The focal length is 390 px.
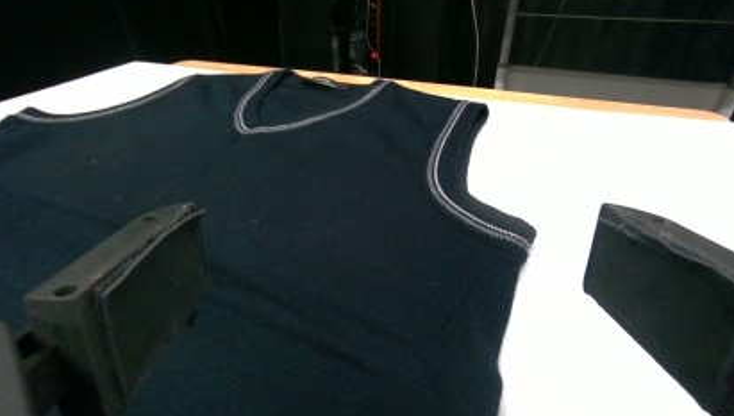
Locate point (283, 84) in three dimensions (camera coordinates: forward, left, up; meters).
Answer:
(0.467, 0.102, 0.149)

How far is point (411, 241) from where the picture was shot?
212mm

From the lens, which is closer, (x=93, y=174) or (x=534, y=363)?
(x=534, y=363)

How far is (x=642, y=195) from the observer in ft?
0.83

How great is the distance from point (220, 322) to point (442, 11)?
1624 mm

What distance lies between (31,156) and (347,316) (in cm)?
32.3

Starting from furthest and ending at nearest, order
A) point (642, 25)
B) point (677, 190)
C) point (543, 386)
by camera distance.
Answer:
point (642, 25) > point (677, 190) > point (543, 386)

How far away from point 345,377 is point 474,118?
10.89 inches

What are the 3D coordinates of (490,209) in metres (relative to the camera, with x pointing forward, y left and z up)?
(0.241, -0.076, -0.001)

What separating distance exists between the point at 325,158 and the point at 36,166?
234 mm

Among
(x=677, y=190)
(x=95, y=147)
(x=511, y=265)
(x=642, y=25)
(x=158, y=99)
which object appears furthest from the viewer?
(x=642, y=25)

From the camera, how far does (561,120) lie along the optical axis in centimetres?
35.8

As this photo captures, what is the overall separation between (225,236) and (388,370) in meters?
0.12

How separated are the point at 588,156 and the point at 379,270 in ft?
0.69

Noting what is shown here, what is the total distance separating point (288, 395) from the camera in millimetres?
144

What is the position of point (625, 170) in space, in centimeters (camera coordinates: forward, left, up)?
(28.1, -18.7, 2.7)

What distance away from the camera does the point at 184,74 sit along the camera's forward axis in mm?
540

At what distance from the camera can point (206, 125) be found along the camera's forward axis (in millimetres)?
360

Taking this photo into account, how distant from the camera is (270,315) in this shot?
0.576 feet

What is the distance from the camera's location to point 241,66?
0.64 metres

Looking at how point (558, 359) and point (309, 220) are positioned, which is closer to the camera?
point (558, 359)

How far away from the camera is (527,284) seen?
0.640 feet
